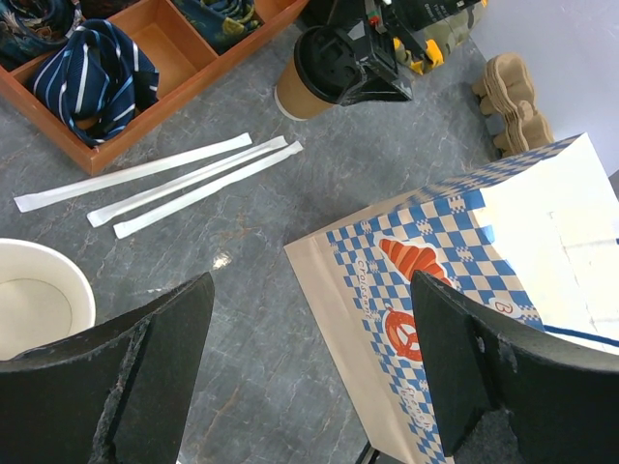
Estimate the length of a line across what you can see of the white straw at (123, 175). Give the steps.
Real size ≈ 24.0 cm
Edges: (17, 205), (251, 140)
Size in the image = √((251 − 17)² + (205 − 140)²) = 243 px
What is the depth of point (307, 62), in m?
0.397
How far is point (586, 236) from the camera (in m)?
0.286
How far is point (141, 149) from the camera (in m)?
0.395
